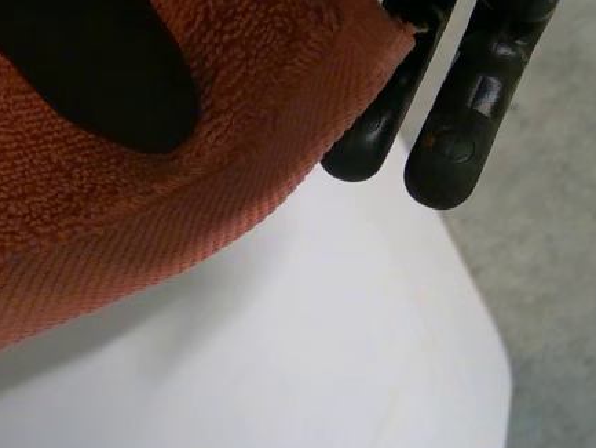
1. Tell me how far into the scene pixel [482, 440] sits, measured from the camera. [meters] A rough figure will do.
About 0.44 meters from the camera.
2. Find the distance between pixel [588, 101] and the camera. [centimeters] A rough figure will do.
It's roughly 48 centimeters from the lens.
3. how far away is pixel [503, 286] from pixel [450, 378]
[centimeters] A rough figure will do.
~17 centimeters
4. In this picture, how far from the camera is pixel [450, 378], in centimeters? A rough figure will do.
Looks like 42 centimeters.
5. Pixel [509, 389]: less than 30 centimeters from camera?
no
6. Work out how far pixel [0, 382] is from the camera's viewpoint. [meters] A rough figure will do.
0.15 meters, roughly.
